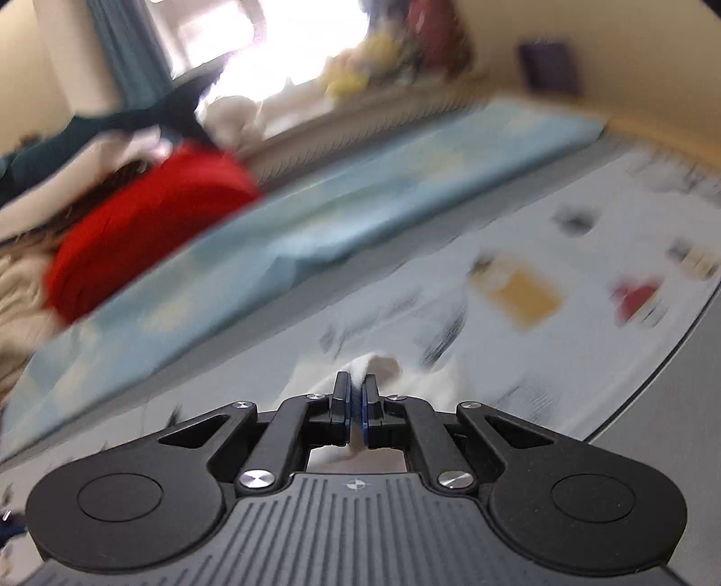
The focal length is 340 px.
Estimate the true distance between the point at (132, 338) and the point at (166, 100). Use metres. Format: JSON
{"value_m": 0.559}
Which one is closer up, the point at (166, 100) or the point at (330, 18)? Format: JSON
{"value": "point at (166, 100)"}
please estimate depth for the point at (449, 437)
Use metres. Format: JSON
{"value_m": 0.074}
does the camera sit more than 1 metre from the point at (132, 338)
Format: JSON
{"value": false}
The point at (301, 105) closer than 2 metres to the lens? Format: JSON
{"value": true}
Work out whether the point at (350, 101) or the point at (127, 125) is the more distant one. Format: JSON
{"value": "point at (350, 101)"}
